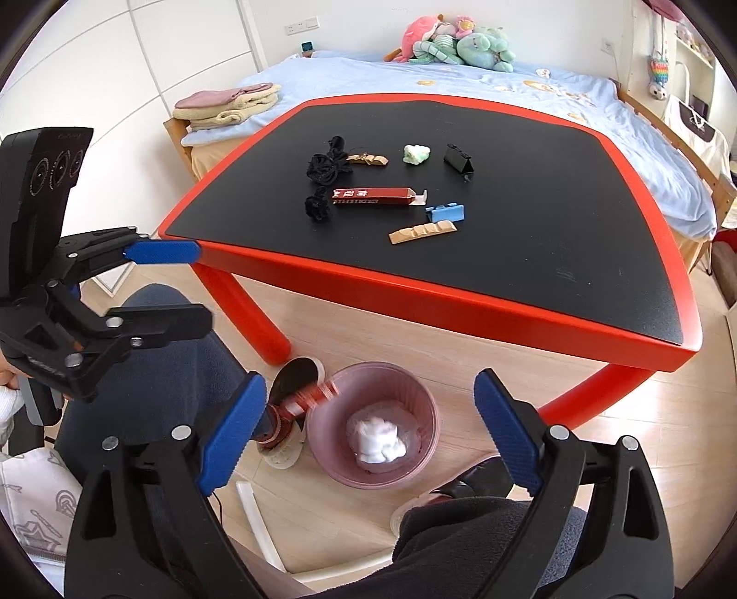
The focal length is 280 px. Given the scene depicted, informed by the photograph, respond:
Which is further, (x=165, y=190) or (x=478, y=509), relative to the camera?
(x=165, y=190)

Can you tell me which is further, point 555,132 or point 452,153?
point 555,132

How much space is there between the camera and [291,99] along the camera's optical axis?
81.6 centimetres

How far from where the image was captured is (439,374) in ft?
2.080

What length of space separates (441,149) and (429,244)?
18.4 centimetres

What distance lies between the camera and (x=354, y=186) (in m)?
0.301

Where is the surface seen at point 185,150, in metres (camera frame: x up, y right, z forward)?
(0.609, -0.750, 0.870)

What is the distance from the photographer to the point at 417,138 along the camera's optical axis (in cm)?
35.6

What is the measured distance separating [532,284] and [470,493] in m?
0.432

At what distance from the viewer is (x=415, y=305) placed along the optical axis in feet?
0.732

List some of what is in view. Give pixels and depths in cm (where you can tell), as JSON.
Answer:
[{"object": "bed", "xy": [507, 88], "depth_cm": 71.6}, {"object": "red box", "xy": [311, 399]}, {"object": "tissue wad", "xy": [380, 436], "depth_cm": 54.1}, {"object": "shoe", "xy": [295, 369], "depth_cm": 66.0}]

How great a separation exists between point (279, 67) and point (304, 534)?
1791 millimetres

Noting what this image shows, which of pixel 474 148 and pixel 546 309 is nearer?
pixel 546 309

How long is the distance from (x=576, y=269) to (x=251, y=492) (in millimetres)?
732

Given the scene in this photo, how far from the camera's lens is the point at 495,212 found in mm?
247

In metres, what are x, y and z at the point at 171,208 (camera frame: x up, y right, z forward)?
(0.519, -1.124, 1.281)

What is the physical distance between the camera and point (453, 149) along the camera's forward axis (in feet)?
0.952

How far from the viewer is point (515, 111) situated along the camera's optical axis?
414mm
